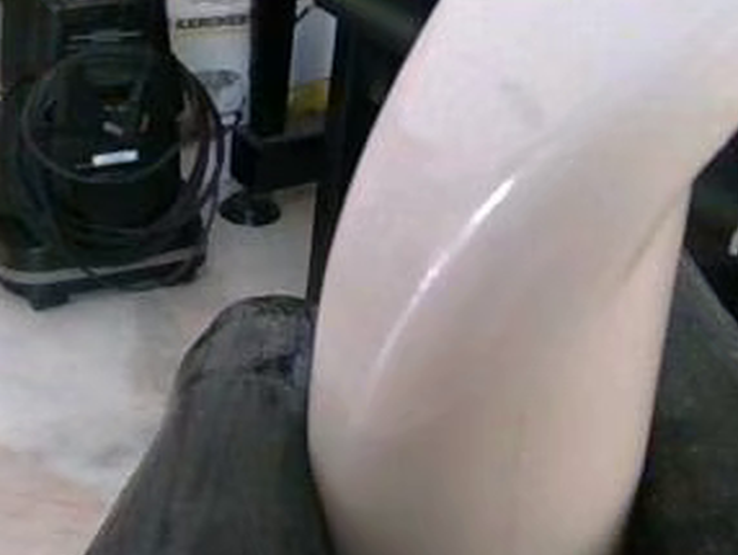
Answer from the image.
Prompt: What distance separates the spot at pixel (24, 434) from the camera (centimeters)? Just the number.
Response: 105.3

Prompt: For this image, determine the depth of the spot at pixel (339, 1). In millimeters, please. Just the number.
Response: 988

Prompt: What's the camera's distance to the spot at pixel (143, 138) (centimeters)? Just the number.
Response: 116.9

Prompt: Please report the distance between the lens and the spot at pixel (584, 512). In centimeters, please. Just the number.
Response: 6.2

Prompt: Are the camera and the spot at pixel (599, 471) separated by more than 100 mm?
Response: no

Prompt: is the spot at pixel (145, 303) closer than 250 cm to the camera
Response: yes

